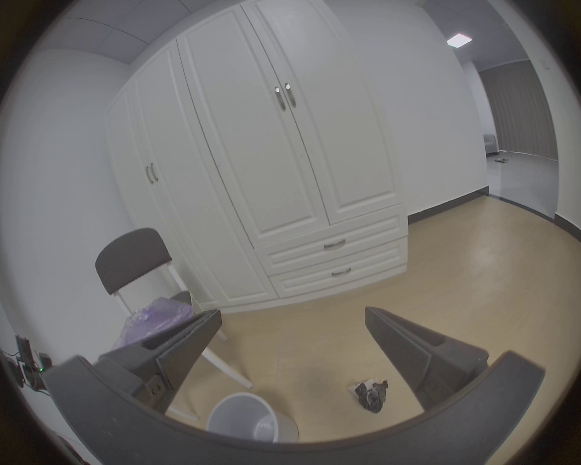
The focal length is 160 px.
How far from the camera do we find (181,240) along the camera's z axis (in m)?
0.81

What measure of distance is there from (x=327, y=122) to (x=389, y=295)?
0.90 meters

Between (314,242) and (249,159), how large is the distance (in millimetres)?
490

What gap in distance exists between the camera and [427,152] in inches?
39.31

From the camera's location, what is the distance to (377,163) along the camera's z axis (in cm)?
60.3

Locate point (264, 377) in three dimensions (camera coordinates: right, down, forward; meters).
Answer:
(-0.120, 0.653, 0.551)

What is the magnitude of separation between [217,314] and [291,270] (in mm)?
767

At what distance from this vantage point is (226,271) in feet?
2.86

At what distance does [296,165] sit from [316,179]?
10.7 cm

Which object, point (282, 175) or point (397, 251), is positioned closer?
point (282, 175)

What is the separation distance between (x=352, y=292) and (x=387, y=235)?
389mm

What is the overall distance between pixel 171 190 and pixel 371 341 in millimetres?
1216

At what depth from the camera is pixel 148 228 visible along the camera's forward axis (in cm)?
56.4

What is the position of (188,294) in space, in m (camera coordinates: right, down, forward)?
(-0.474, 0.283, 0.625)

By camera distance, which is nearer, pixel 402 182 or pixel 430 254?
pixel 402 182

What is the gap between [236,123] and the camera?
573 mm

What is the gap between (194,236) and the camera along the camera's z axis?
0.79 metres

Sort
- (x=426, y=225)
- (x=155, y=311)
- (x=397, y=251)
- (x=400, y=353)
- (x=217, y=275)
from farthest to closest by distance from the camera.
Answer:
1. (x=426, y=225)
2. (x=217, y=275)
3. (x=397, y=251)
4. (x=155, y=311)
5. (x=400, y=353)

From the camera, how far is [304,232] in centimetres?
74.6

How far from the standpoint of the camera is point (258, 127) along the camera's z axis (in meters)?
0.58

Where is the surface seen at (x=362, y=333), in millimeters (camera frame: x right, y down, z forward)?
(327, 459, 608)

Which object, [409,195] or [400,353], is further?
[409,195]

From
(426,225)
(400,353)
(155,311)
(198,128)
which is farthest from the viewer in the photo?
(426,225)
